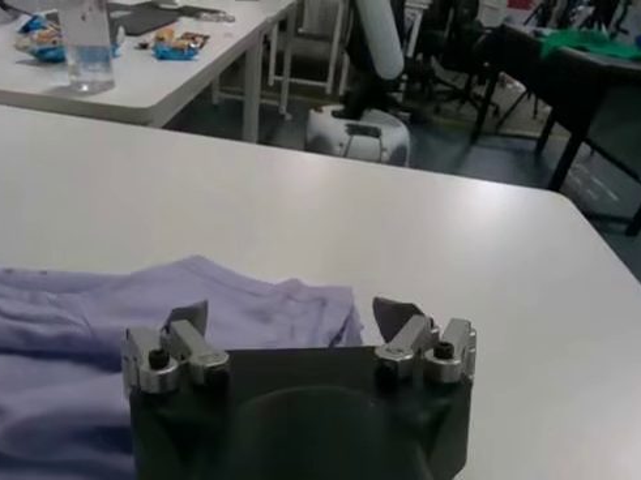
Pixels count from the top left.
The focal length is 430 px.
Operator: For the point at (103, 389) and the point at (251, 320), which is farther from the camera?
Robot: the point at (251, 320)
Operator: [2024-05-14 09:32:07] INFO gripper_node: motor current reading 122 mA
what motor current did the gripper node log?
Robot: it logged a motor current of 122 mA.
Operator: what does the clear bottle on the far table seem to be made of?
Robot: clear plastic
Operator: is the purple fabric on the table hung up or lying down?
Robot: it's lying down on the table, a bit rumpled.
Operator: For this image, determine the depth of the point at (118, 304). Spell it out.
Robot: three hundred five millimetres
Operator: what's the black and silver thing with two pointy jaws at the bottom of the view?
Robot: a robot gripper
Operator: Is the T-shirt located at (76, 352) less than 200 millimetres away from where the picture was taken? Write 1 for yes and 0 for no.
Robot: 0
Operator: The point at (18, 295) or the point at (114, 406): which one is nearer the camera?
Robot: the point at (114, 406)
